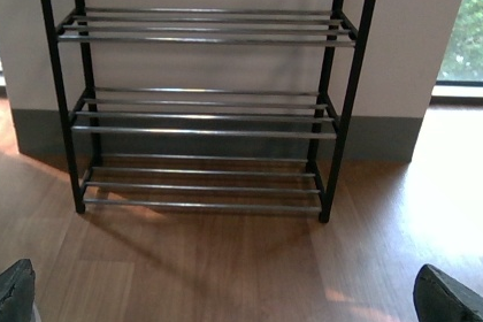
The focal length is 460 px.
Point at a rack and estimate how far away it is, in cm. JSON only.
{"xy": [265, 173], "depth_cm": 105.5}
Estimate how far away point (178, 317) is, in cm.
71.3
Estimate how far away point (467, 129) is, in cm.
121.8
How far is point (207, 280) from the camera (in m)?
0.776
